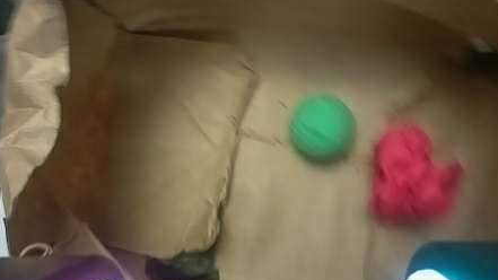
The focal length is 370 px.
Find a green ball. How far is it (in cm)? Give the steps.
Location: (322, 127)
Endpoints: (289, 129), (355, 129)
Span in the image = 355 - 289 = 66 px
True span ~ 4.2 cm
Distance = focal length * true span / span in the image = 370 * 4.2 / 66 = 23.5 cm
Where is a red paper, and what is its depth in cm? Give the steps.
Location: (412, 174)
Endpoints: (413, 223), (421, 129)
Span in the image = sqrt((421 - 413)**2 + (223 - 129)**2) = 94 px
True span ~ 5.4 cm
Distance = focal length * true span / span in the image = 370 * 5.4 / 94 = 21.3 cm
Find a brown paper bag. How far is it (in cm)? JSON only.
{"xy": [137, 131], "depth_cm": 27.1}
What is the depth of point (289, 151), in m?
0.26
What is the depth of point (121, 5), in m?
0.23
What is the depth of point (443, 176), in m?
0.19
